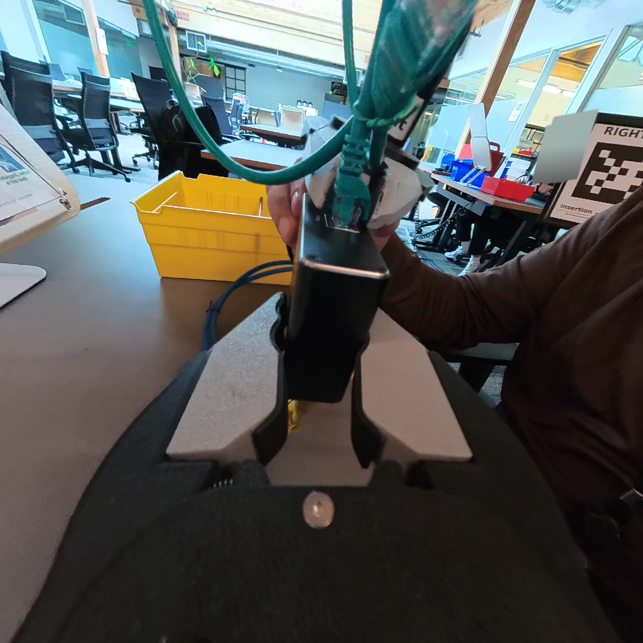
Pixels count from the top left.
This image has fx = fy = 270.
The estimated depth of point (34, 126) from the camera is 196.4 cm.
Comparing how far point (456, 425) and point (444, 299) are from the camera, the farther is point (444, 299).
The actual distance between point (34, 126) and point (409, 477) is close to 318.9 cm.
